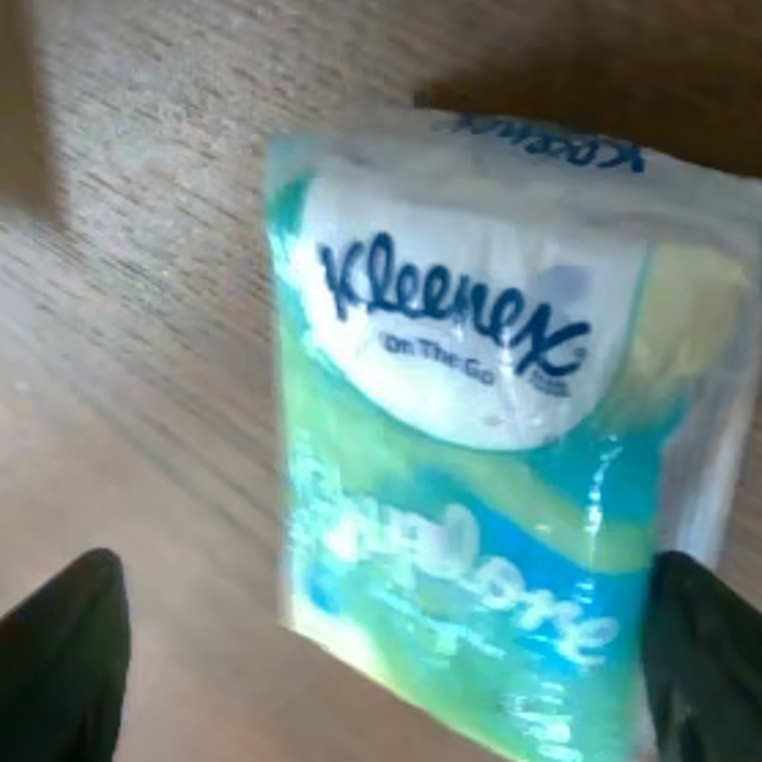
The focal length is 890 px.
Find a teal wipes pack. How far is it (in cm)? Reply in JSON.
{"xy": [527, 272], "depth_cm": 7.9}
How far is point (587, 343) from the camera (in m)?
0.079
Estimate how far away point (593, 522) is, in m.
0.084
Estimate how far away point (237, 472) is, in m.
0.169
